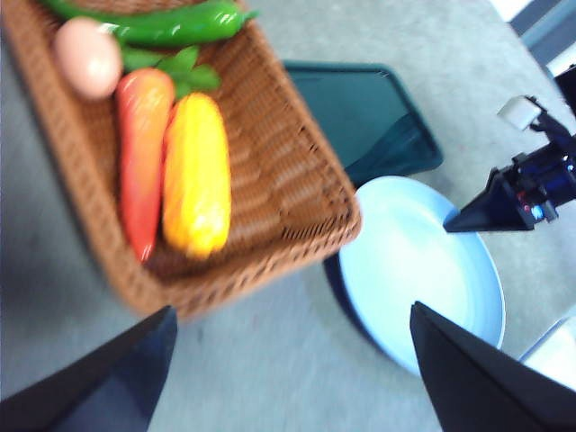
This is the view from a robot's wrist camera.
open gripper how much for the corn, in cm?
4.6 centimeters

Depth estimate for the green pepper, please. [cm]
35.1 centimeters

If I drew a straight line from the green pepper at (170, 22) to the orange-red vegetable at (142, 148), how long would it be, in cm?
13.3 centimeters

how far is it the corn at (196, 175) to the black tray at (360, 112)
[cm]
28.9 centimeters

